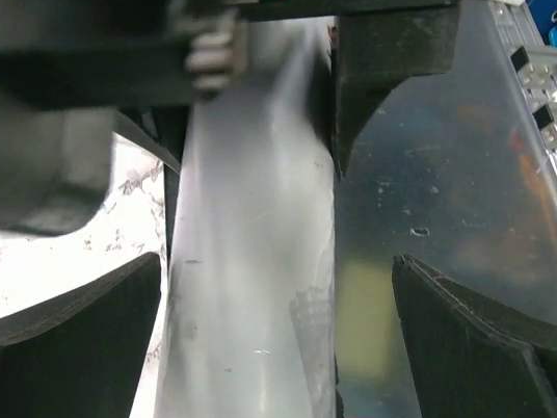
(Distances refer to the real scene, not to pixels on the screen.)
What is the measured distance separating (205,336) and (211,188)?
48 mm

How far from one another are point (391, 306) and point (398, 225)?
99 millimetres

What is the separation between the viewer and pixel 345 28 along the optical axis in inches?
3.00

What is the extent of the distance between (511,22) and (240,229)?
769 mm

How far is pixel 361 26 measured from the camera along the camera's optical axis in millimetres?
76

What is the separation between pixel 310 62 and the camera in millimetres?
152

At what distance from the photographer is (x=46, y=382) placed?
0.269ft

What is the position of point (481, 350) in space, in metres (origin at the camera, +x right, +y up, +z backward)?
(0.040, -0.028, -0.079)

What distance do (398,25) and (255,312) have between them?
0.088 meters

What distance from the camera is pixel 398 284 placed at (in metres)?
0.143

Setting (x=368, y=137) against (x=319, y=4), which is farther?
(x=368, y=137)

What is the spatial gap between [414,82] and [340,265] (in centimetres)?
30.5

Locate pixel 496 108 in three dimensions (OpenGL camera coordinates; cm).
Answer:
(32.9, 15.2, -60.0)

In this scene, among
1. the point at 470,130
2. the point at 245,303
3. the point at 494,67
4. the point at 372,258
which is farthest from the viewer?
the point at 494,67

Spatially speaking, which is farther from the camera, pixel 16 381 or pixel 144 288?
pixel 144 288

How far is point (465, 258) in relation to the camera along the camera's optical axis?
48.7cm

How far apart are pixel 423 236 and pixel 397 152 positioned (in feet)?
0.380

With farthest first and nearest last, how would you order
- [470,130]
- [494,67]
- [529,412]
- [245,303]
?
[494,67] > [470,130] > [245,303] > [529,412]

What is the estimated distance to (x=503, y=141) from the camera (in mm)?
577

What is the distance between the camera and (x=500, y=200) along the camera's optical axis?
534 mm

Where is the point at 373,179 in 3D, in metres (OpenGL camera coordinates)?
(0.118, 0.037, -0.501)

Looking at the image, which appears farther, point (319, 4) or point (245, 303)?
point (245, 303)

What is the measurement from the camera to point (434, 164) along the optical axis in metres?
0.531
